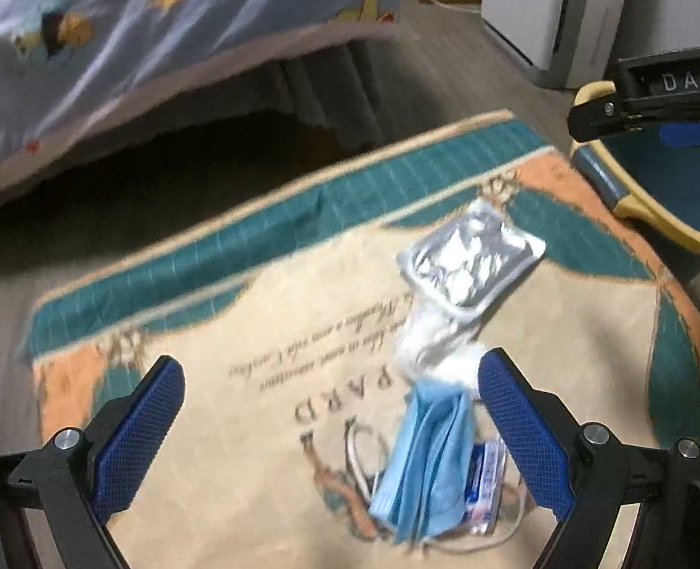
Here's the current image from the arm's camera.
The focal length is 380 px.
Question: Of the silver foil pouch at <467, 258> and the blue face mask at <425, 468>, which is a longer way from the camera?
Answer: the silver foil pouch

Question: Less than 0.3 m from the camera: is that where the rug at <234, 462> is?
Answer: yes

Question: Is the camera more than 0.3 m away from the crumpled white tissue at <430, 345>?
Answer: no

